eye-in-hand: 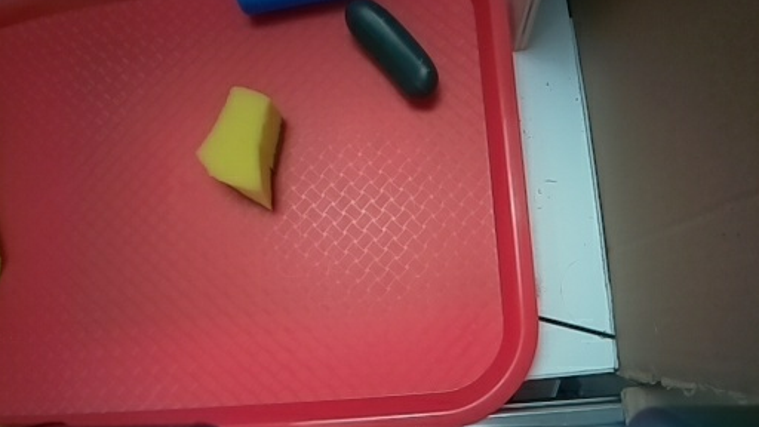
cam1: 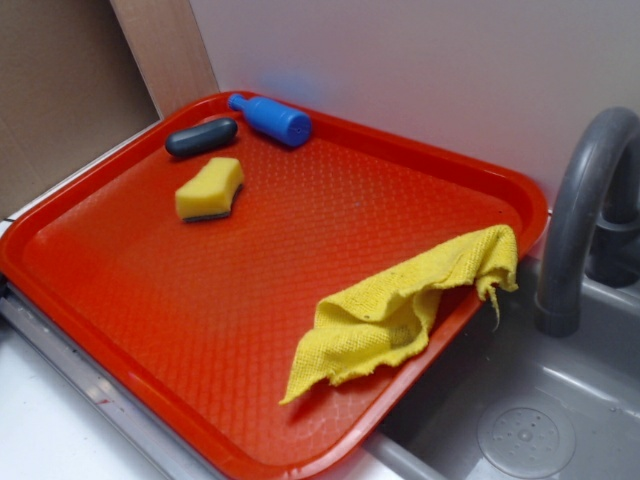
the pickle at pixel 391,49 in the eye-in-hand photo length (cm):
7.6
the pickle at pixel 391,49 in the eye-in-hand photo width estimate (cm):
2.8
